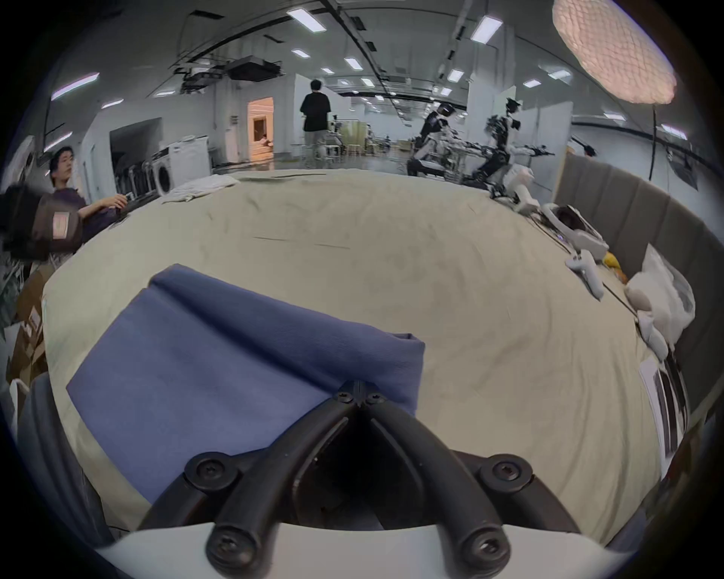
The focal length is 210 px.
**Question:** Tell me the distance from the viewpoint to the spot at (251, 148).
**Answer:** 216.5 inches

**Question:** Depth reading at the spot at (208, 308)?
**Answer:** 4.4 inches

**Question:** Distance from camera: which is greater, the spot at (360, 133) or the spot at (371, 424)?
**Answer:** the spot at (360, 133)

